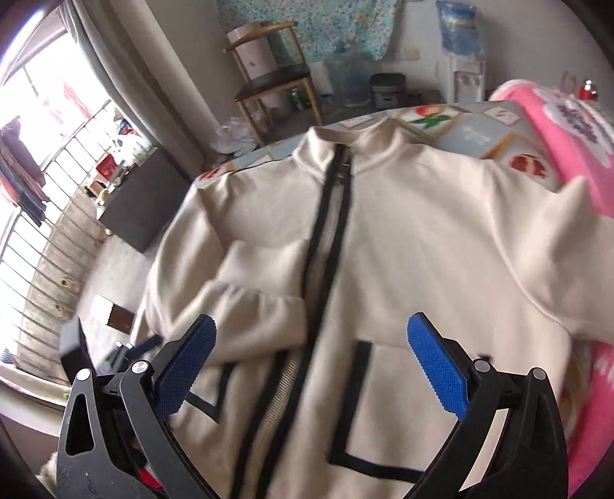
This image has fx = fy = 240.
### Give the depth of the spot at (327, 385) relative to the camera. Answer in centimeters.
15.7 centimeters

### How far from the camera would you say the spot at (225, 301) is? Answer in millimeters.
201 millimeters

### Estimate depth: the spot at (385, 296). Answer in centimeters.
18.4 centimeters

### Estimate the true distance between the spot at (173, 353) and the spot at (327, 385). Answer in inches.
4.8 inches

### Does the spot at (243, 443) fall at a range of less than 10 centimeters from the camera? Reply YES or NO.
NO

